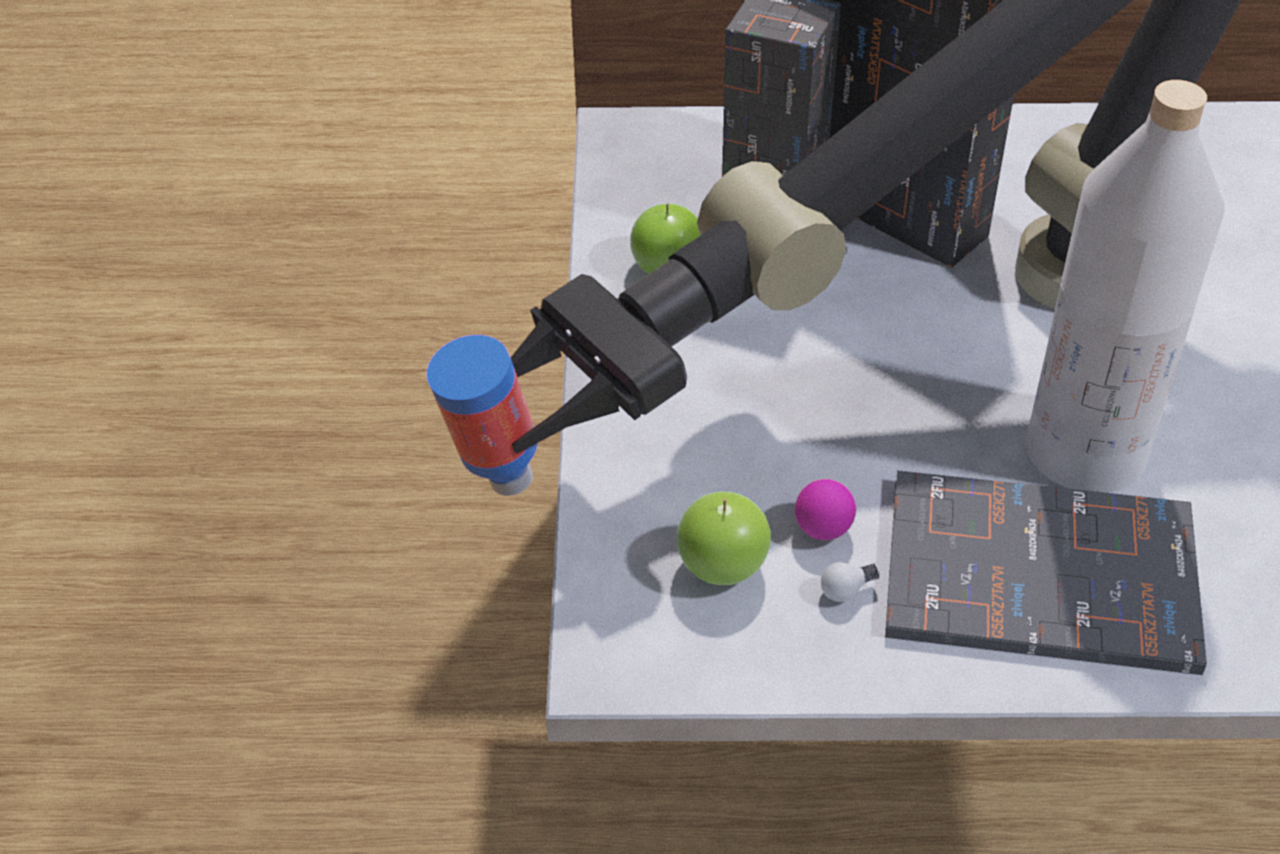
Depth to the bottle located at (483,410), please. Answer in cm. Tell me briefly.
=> 104 cm from the camera.
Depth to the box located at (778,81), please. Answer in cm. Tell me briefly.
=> 125 cm from the camera.
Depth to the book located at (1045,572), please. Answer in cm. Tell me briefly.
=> 111 cm from the camera.
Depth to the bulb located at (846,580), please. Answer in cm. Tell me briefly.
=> 110 cm from the camera.
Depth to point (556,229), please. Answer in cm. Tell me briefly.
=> 240 cm from the camera.
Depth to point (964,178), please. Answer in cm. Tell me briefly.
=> 128 cm from the camera.
